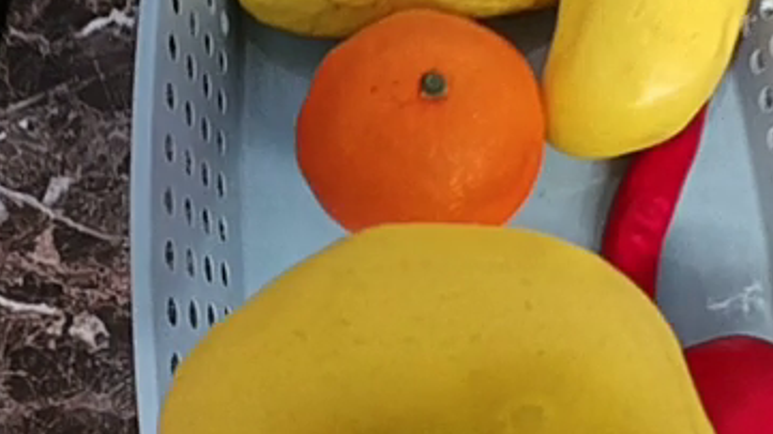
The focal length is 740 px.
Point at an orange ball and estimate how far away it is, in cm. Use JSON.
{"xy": [420, 122], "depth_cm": 19.6}
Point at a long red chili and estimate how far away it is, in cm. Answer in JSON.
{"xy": [654, 180], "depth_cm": 24.2}
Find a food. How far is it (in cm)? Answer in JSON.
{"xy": [444, 432], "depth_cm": 6.8}
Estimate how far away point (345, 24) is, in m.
0.26
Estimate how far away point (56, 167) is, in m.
0.26
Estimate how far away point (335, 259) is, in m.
0.08
